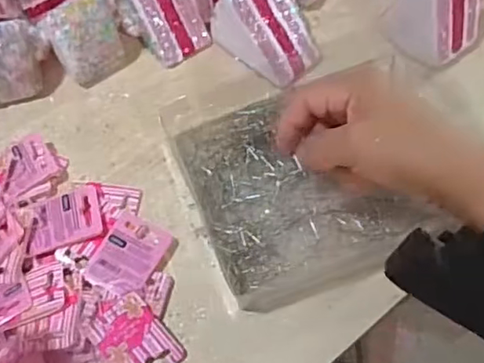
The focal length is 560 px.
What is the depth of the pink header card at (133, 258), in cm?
42.3
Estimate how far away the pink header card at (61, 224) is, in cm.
43.6
